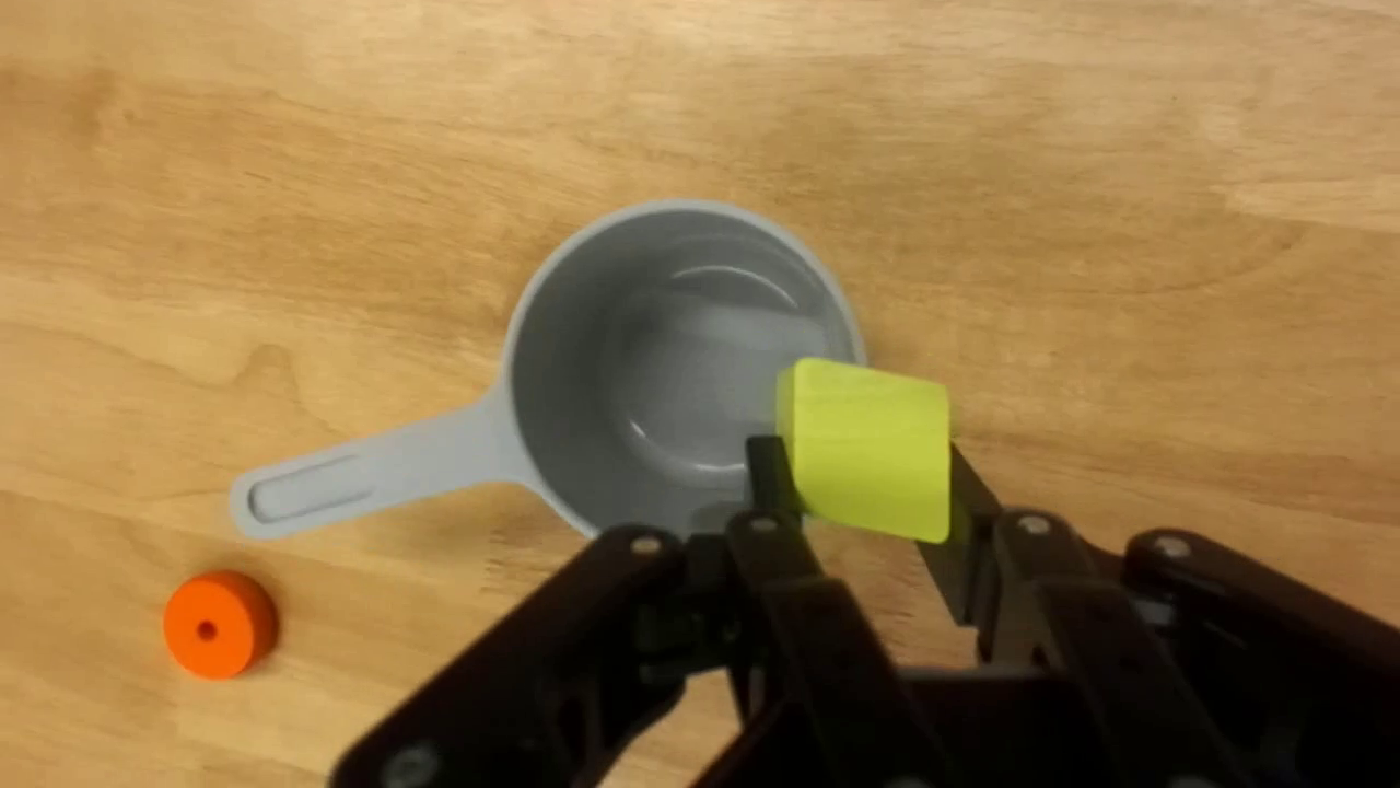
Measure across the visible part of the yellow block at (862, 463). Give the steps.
Actual size ≈ 3.2 cm
Edges: (850, 525), (881, 371)
Apparent size = √((881 - 850)² + (525 - 371)²) = 157 px
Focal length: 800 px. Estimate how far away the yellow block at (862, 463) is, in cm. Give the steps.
Distance = focal length × actual size / apparent size = 800 × 3.2 / 157 = 16.3 cm
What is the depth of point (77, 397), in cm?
28.2
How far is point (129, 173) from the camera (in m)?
0.270
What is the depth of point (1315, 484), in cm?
21.7
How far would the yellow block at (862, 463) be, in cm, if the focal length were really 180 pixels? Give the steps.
Distance = focal length × actual size / apparent size = 180 × 3.2 / 157 = 3.7 cm
